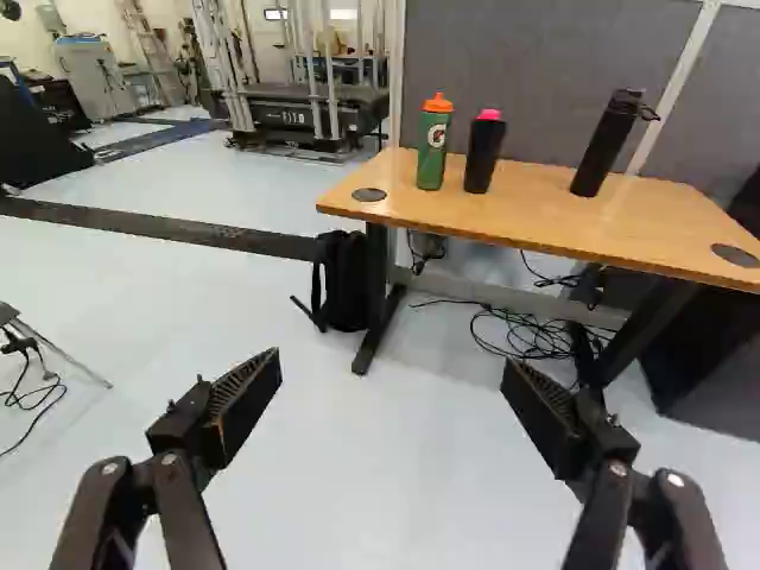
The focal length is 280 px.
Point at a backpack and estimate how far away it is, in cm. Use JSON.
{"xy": [347, 283], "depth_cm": 119.2}
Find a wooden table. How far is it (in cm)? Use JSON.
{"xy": [558, 232], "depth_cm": 62.4}
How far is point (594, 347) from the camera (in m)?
1.197
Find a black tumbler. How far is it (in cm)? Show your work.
Pixel: (482, 157)
Edge pixels: (468, 149), (499, 153)
Size in pixels = √((499 - 468)² + (153 - 149)²) = 31 px
True size ≈ 7.7 cm
Distance = focal length × true size / size in pixels = 280 × 7.7 / 31 = 69.5 cm
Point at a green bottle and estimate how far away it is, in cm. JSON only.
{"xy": [432, 149], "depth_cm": 71.3}
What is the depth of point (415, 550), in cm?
74.0
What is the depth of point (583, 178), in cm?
76.7
